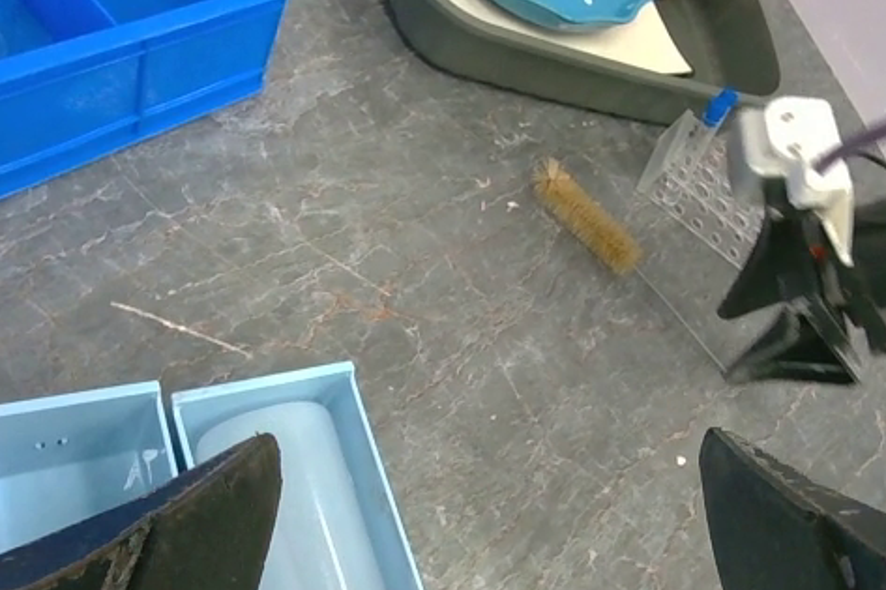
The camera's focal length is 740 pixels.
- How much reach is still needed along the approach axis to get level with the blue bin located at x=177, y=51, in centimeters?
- 25.7 cm forward.
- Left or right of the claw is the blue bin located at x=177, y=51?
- That's left.
